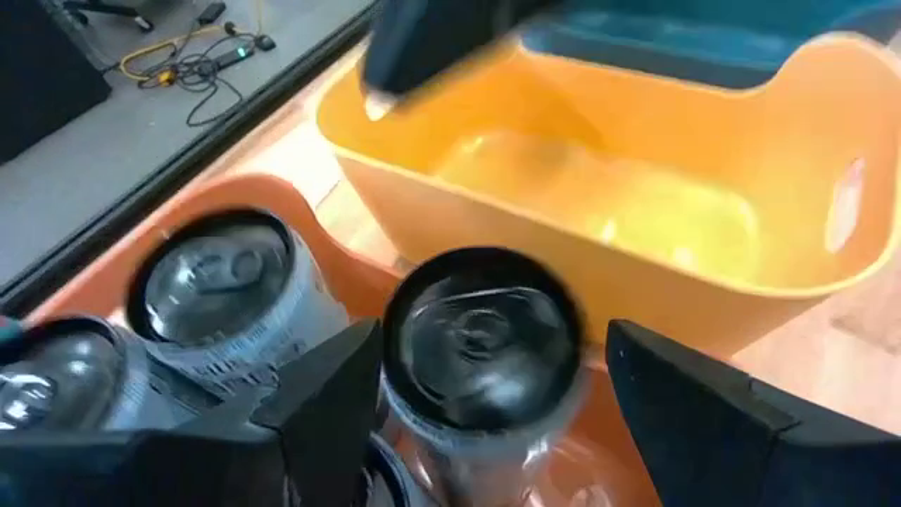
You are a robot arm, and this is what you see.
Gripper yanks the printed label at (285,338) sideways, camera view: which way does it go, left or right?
right
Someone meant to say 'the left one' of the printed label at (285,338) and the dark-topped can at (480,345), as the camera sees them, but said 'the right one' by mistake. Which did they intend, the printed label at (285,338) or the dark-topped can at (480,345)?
the printed label
